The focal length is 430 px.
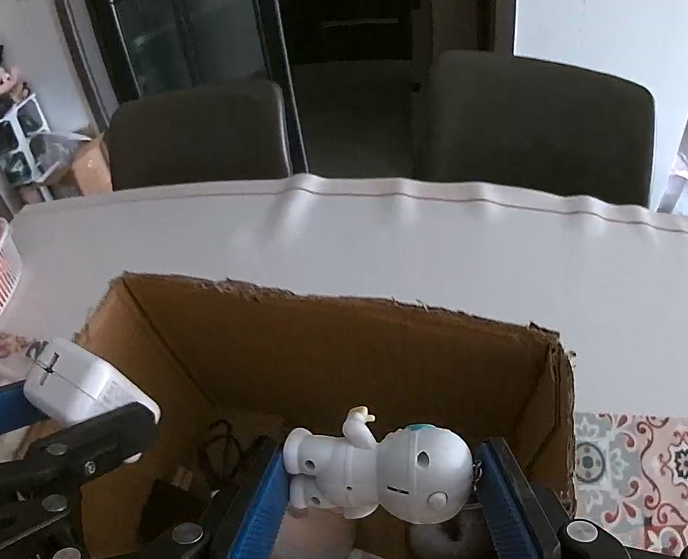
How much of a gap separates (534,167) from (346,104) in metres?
2.15

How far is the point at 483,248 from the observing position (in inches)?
16.89

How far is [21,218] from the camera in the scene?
0.69 metres

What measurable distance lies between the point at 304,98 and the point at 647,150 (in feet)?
8.28

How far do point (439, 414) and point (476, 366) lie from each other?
0.188ft

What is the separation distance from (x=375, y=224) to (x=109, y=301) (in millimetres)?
315

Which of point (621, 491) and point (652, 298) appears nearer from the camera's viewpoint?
point (621, 491)

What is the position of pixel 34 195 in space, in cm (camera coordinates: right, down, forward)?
(-142.7, -43.6, 159.7)

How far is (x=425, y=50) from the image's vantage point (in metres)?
1.37

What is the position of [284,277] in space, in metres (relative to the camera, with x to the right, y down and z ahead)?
(-0.061, -0.002, 0.435)

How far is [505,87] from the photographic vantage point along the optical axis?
1.921 ft

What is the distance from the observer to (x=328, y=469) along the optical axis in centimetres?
10.4

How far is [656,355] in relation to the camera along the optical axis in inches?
12.09

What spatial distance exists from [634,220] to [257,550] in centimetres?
53.4

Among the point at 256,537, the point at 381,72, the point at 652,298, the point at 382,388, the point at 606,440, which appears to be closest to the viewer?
the point at 256,537

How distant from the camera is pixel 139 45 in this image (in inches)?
55.03

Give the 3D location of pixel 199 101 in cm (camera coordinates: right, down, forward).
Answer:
(-22.4, -27.8, 60.1)

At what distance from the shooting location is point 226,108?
59.2 centimetres

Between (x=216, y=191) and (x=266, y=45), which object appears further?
(x=266, y=45)

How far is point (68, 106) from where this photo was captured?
1485 mm

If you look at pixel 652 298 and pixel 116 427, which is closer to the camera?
pixel 116 427

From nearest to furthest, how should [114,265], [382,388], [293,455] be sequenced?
[293,455]
[382,388]
[114,265]

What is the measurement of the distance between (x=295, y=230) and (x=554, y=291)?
0.28 metres
